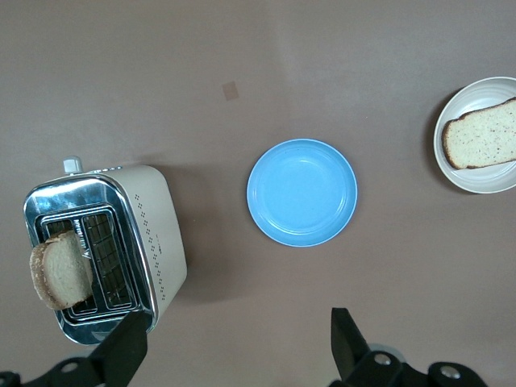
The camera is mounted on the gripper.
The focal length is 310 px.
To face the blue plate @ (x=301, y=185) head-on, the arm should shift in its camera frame up.
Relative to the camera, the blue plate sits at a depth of 0.580 metres.
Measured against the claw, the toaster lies left.
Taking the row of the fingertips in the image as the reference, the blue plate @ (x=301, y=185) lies above it.
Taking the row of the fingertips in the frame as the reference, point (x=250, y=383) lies below it.
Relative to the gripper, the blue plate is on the right.
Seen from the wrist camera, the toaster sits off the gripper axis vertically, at 0.022 metres up.
